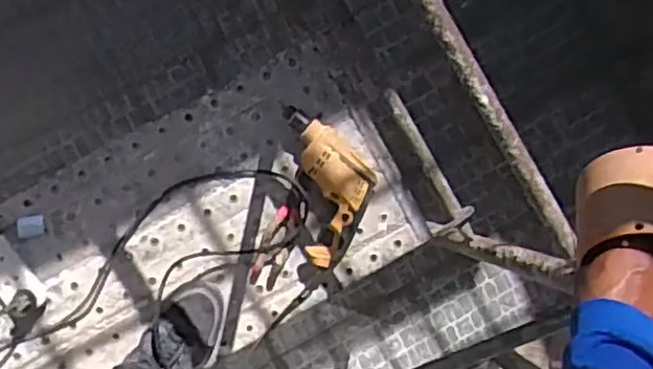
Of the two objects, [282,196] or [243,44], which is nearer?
[282,196]

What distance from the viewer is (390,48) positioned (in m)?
2.127

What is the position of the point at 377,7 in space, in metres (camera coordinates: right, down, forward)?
(0.152, -0.530, 2.089)

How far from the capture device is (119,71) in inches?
81.65

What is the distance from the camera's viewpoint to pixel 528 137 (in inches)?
85.22

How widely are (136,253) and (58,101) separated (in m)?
1.069

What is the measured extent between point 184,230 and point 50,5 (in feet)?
3.861

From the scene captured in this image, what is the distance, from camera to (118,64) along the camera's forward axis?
207.1cm

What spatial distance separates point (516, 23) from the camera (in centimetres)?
215.8

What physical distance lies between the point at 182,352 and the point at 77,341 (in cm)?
19.3

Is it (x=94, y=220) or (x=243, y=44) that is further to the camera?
(x=243, y=44)

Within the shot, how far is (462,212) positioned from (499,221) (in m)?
0.957

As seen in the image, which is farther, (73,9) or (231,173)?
(73,9)

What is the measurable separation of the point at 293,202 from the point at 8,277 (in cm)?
48.6

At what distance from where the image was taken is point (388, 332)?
7.150ft

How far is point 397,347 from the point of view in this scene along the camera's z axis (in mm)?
2190

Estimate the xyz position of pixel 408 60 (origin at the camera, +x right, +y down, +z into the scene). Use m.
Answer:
(0.252, -0.381, 2.138)

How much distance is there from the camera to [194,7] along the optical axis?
2.052 meters

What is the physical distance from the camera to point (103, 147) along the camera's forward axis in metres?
1.174

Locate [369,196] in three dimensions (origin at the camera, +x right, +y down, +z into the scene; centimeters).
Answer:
(7.6, 2.1, 121.7)

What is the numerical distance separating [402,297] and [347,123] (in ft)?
3.500
